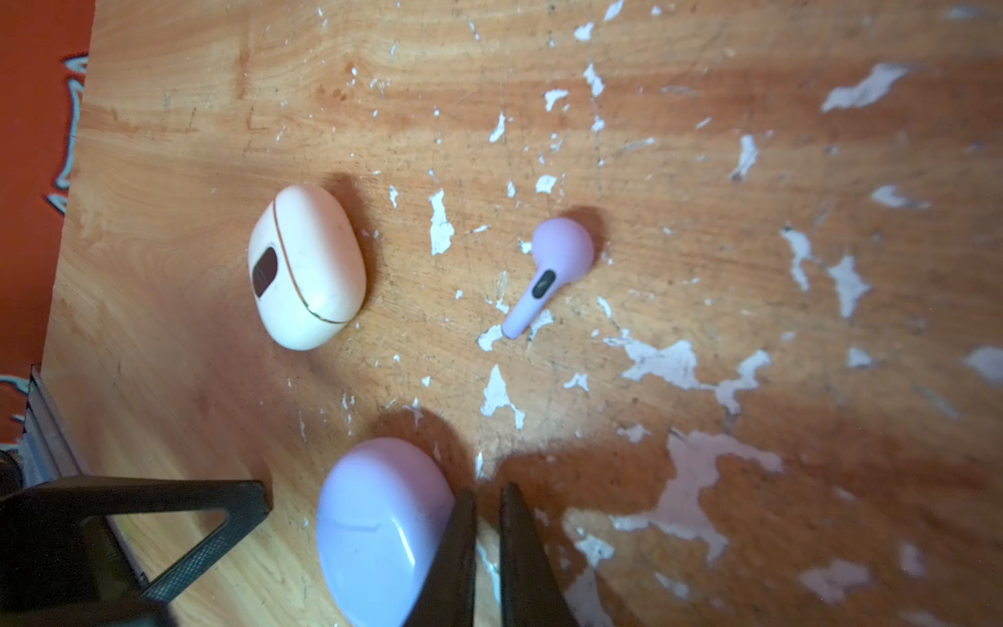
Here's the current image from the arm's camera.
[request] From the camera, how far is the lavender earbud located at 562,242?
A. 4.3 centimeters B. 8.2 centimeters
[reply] B.
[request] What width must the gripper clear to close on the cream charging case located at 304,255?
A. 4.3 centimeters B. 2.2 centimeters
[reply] A.
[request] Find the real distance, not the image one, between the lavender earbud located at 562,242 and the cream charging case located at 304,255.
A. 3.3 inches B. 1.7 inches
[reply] A.
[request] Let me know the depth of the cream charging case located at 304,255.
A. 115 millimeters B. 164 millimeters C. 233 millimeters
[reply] A.
